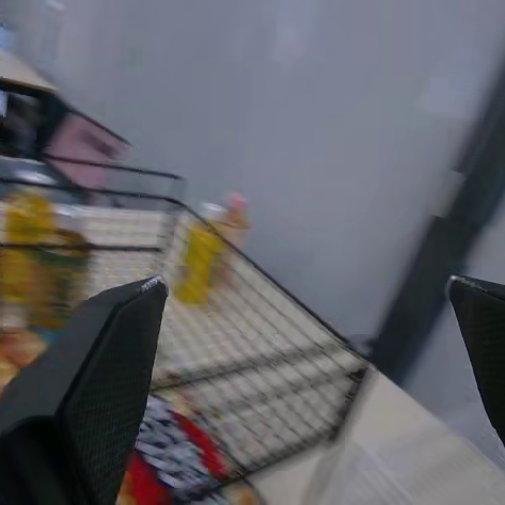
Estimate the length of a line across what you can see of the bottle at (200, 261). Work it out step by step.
Physical size ≈ 15.8 cm
Endpoints: (191, 303), (213, 204)
Size in pixels = √((213 - 191)² + (303 - 204)²) = 101 px
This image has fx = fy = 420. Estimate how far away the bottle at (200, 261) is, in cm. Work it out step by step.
Distance = focal length × physical size / size in pixels = 420 × 15.8 / 101 = 65.7 cm
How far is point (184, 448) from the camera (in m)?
0.28
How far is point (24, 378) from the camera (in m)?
0.06
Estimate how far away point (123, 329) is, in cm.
7.4
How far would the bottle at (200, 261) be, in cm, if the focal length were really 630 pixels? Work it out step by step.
Distance = focal length × physical size / size in pixels = 630 × 15.8 / 101 = 98.6 cm
